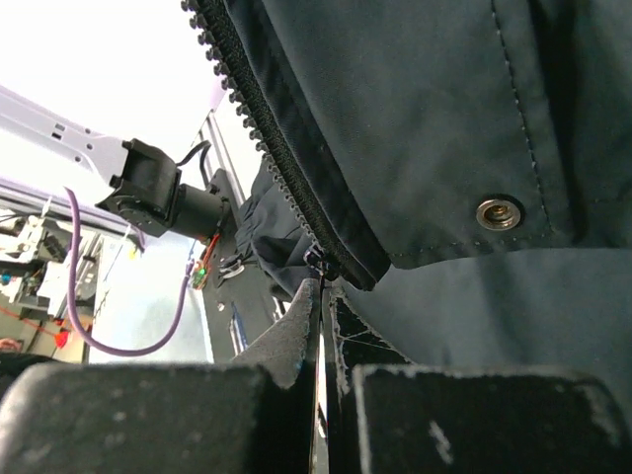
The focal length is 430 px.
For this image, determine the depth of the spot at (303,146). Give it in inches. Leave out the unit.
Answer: 4.8
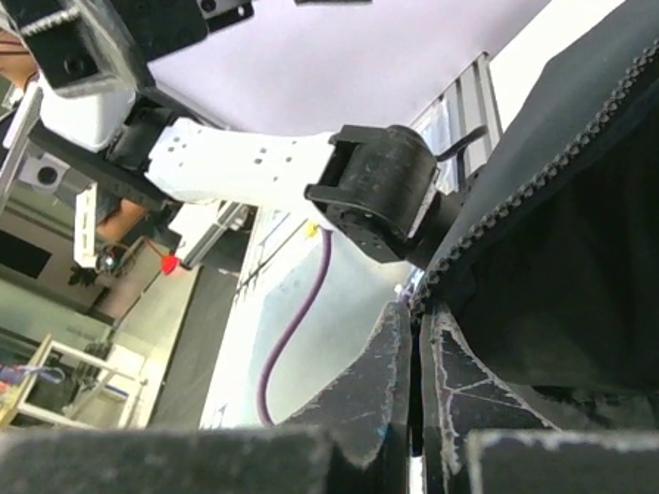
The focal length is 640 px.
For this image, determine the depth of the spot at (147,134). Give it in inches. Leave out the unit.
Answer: 23.5
